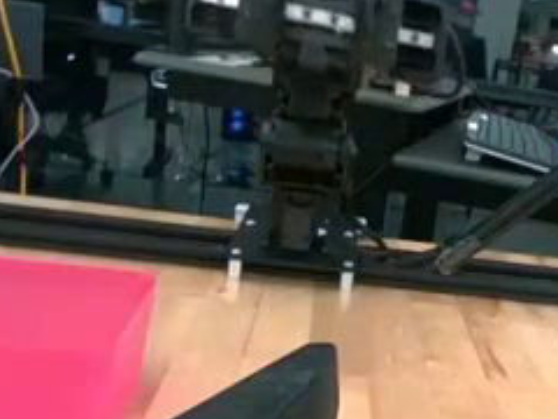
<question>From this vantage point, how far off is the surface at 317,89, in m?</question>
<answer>0.685</answer>
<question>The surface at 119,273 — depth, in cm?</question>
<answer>53.7</answer>
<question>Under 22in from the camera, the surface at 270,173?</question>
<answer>no</answer>
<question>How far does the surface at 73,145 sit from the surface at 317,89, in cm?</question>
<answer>282.7</answer>
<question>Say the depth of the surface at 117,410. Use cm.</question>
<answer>47.0</answer>
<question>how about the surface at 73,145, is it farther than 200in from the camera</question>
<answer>no</answer>
